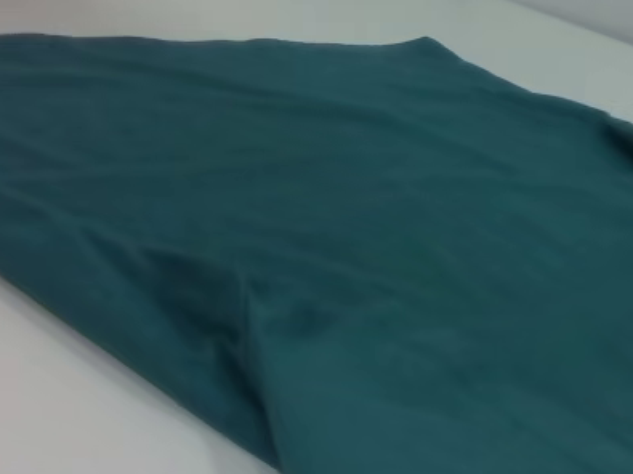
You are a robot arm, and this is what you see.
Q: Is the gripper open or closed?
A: The gripper can't be seen in this photo, so there is no way to tell.
Q: Does point (212, 205) sit beyond the 20 cm mark from the camera?
A: Yes
Q: From this vantage point, how far off is point (524, 450) in centimetres?
A: Roughly 32.2 cm
Q: Could you estimate how far point (595, 103) is from the camera in centimetres?
A: Roughly 81.0 cm
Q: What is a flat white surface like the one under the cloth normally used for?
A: Putting things on
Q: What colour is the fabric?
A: The fabric is dark teal green.
Q: distance from camera to the spot at (508, 373) in centimetres?
A: Roughly 37.0 cm
